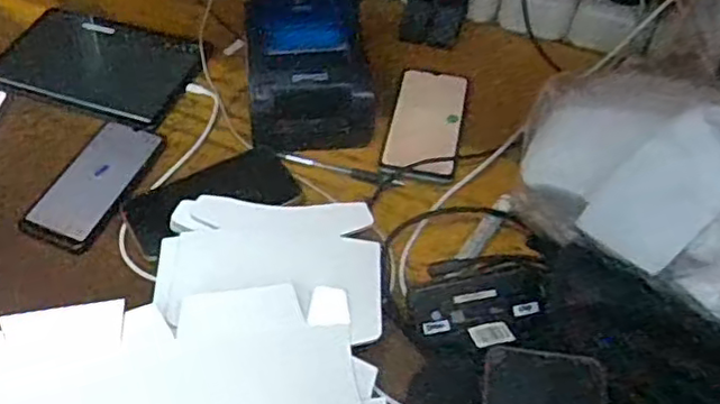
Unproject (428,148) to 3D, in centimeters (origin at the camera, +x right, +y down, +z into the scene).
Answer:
(6.1, -5.3, 72.3)

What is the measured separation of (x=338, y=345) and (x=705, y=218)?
0.852 ft

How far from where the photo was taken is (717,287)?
0.54 m

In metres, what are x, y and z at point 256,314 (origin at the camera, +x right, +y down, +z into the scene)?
(-0.087, 0.092, 0.569)

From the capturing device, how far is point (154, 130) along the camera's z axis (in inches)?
28.89

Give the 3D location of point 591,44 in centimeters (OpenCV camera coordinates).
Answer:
(24.6, -17.7, 85.6)

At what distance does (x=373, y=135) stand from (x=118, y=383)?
36.3 centimetres

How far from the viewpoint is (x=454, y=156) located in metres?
0.74

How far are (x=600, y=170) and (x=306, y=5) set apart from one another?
342 millimetres

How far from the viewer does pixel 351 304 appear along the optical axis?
59.6cm

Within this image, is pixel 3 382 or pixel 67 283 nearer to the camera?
pixel 3 382

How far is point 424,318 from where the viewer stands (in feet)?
1.90

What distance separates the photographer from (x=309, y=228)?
63.8cm

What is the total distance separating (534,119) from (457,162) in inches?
4.45

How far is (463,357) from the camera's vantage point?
563 millimetres

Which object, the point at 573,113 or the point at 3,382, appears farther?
the point at 573,113

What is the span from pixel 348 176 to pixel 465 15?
0.27 metres

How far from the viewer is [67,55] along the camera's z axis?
820 mm

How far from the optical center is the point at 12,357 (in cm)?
53.0

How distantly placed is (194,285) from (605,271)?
1.052ft
